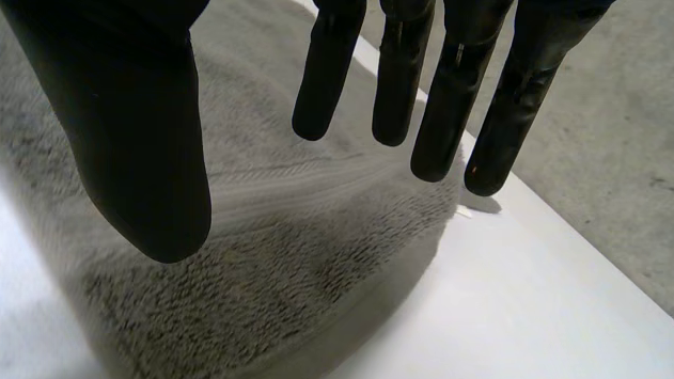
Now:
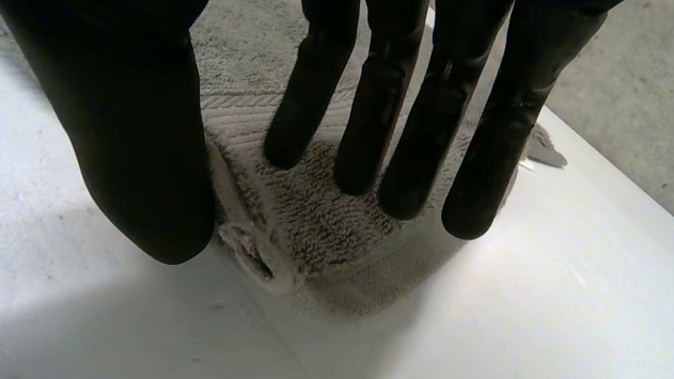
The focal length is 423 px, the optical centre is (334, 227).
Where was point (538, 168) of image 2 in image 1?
[476, 215]
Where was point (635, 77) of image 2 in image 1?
[560, 127]
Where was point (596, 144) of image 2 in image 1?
[531, 184]
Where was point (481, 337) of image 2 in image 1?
out of view
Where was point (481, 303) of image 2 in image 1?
[423, 349]
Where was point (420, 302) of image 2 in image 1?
[373, 353]
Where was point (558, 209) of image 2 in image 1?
[492, 255]
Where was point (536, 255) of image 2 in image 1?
[471, 301]
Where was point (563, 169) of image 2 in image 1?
[498, 214]
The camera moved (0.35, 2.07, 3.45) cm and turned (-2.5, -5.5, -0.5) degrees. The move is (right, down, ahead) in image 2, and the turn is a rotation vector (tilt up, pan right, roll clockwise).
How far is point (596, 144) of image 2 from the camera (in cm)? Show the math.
In image 1: (531, 184)
Lens distortion: small
Without the rotation = (531, 184) rotated by (2.5, 5.5, 0.5) degrees = (585, 165)
Parallax in y = 165 − 144 = 21 px
Pixels from centre = 165 − 227 = -62 px
Depth = (focal length × move down − pixels from centre × move ahead) ÷ parallax = (423 × 2.07 − (-62) × 3.45) ÷ 21 = (875.61 − (-213.9)) ÷ 21 = 1089.51 ÷ 21 = 51.9 cm
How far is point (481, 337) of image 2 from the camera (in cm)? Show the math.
In image 1: out of view, so can't triangulate
Depth by eye ≈ 15.3 cm
